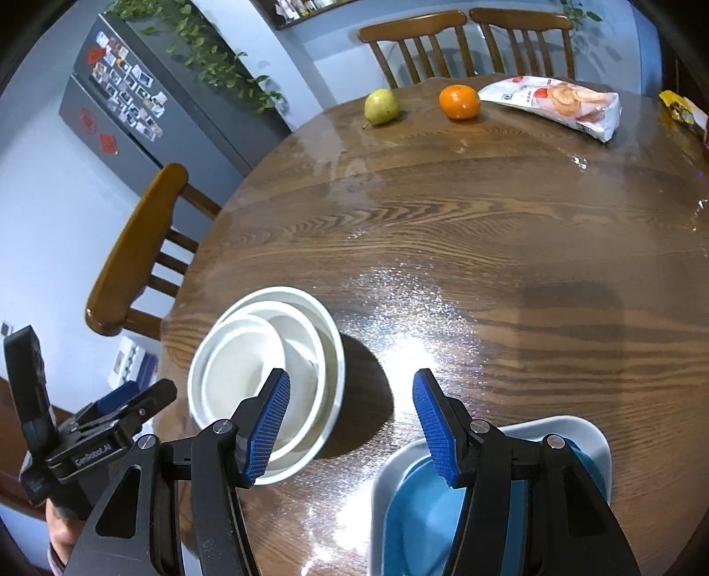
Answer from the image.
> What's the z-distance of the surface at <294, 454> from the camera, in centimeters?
Around 13.4 cm.
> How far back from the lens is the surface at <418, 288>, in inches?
Around 8.5 in.
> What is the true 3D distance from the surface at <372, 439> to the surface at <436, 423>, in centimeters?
Around 10.4 cm.
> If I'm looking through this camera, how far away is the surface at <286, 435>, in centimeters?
Around 14.1 cm.
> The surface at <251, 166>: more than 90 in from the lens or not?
No.
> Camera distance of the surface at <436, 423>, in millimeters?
Around 86 mm.
